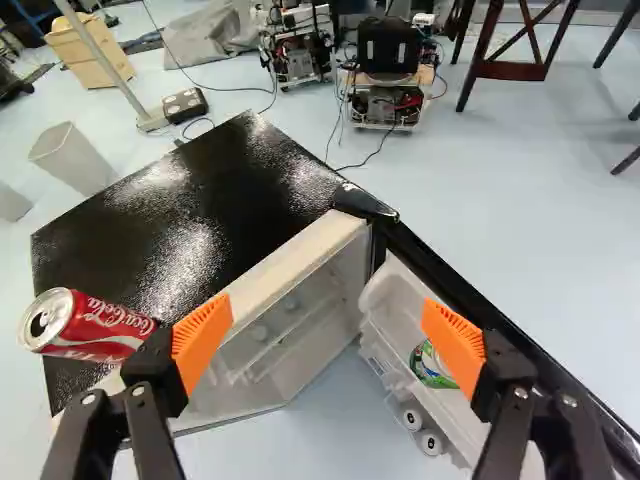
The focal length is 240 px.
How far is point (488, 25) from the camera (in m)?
1.254
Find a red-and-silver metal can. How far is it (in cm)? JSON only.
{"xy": [70, 324], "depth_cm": 19.8}
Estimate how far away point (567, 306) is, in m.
0.987
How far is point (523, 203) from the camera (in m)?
1.265
